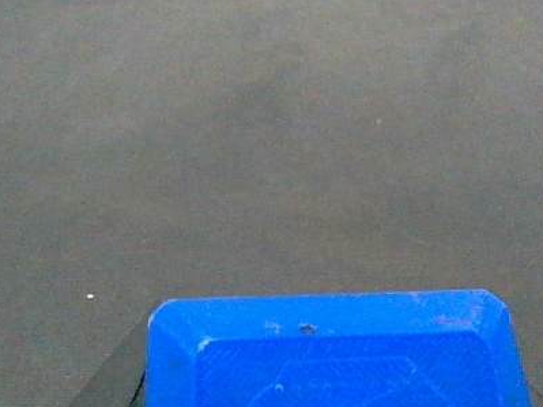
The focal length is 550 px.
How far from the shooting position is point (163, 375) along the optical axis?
0.216 feet

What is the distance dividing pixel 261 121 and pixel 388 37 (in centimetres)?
22.6

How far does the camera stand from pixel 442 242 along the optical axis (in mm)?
389

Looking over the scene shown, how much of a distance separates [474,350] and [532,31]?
2.186ft

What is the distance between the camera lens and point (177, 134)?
534mm

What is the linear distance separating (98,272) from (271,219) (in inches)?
5.25

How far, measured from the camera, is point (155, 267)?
39.7cm

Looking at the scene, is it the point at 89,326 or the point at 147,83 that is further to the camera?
the point at 147,83

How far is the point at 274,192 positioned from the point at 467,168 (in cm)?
16.0

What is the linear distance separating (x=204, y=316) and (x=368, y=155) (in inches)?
16.51

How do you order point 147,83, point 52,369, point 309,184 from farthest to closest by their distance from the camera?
point 147,83 → point 309,184 → point 52,369

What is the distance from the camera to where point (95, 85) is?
63.6cm

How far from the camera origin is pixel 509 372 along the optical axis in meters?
0.07

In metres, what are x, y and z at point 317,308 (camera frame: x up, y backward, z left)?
(-0.013, -0.071, -0.006)

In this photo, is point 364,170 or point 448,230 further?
point 364,170

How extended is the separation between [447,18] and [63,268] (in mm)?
545

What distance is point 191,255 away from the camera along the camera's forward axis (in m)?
0.40

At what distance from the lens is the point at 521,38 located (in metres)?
0.62

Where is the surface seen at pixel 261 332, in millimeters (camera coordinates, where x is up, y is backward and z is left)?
(-16, -66, 1)

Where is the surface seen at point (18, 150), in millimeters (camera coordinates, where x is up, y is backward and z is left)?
(53, -543, 253)

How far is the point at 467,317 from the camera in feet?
0.23

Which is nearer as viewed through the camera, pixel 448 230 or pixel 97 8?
pixel 448 230

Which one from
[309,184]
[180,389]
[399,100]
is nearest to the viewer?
[180,389]
